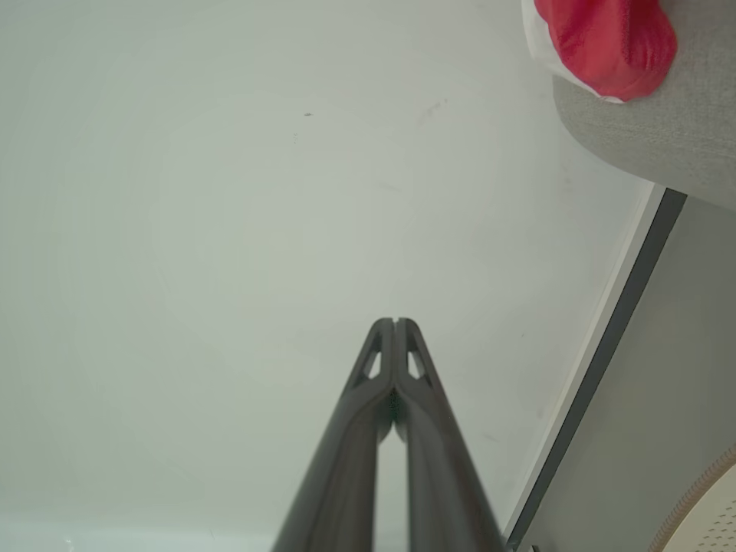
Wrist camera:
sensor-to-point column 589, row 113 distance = 0.309 metres
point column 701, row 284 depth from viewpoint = 0.559 metres
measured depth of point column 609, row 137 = 0.299 metres
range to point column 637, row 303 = 0.630 metres
